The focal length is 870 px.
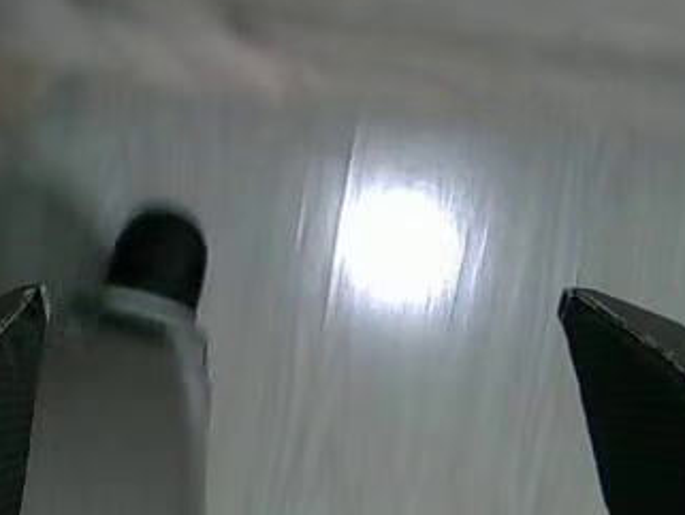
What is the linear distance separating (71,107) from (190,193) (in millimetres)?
102

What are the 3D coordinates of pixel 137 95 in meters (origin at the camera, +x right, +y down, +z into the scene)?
(-0.143, -0.113, 0.584)

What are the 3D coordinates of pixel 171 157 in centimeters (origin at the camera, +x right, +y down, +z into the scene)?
(-12.1, -7.1, 59.7)

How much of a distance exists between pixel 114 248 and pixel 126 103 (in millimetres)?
101

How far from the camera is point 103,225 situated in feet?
1.939

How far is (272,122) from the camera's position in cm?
60.6

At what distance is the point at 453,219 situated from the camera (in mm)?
639

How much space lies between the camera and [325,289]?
2.088 feet

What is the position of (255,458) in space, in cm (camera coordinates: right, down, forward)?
(-6.5, 14.5, 63.3)

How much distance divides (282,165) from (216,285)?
3.86 inches

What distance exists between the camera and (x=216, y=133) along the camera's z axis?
601 mm

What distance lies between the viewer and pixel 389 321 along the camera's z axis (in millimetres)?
645

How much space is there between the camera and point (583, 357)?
116 millimetres

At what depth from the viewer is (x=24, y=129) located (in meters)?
0.576

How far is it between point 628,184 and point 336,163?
21.2 centimetres

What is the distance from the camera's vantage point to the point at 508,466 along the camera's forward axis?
670mm

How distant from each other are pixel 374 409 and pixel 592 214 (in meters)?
0.212
